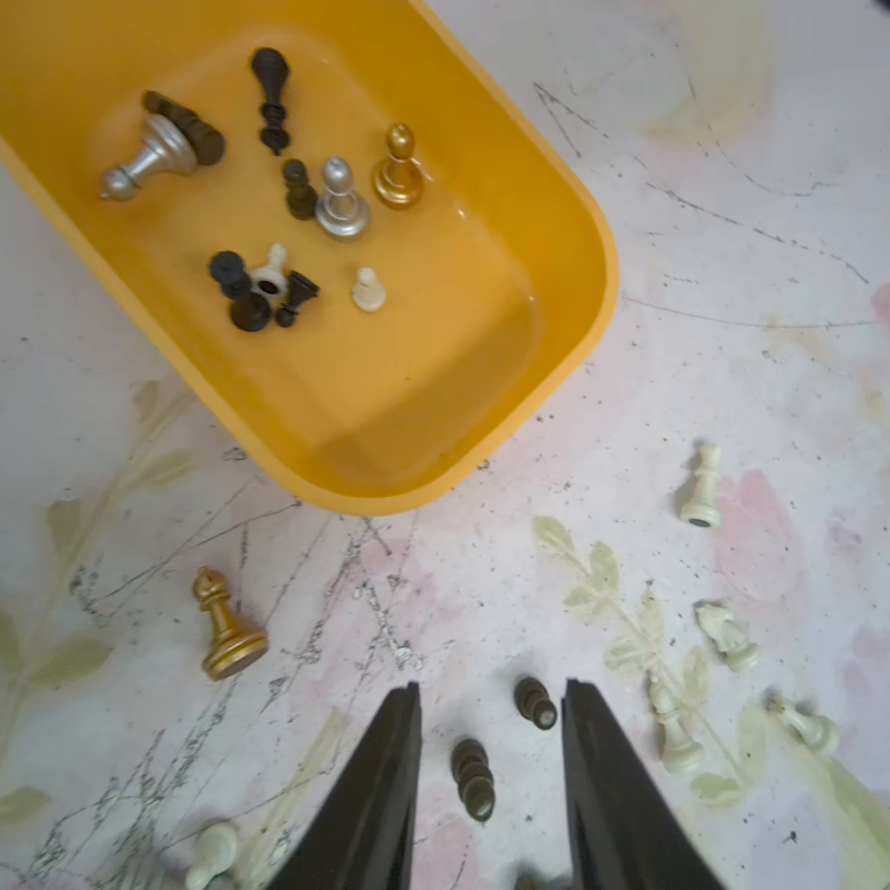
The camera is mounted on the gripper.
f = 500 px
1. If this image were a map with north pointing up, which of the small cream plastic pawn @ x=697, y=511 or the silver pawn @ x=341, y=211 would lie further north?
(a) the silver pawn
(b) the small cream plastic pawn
a
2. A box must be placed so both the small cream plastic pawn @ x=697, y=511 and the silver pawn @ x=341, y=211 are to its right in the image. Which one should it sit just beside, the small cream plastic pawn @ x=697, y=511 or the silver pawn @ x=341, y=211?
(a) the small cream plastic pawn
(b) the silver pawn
b
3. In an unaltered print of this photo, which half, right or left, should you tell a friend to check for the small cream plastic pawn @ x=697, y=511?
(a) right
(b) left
a
